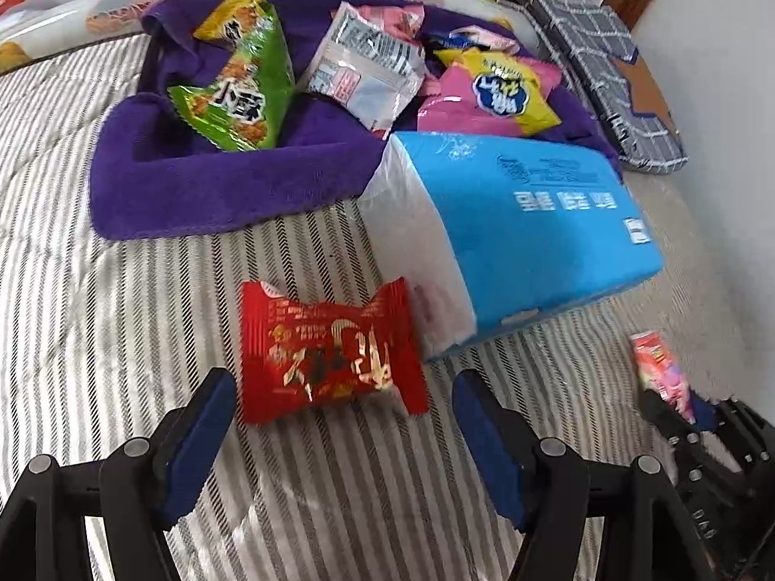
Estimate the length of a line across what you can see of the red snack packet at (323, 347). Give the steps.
Actual span ≈ 6.7 cm
Opposite edges: (242, 353), (416, 342)
Apparent span = √((416 - 242)² + (353 - 342)²) = 174 px
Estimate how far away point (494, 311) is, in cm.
10.9
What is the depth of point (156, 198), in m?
0.14
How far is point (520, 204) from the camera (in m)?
0.13
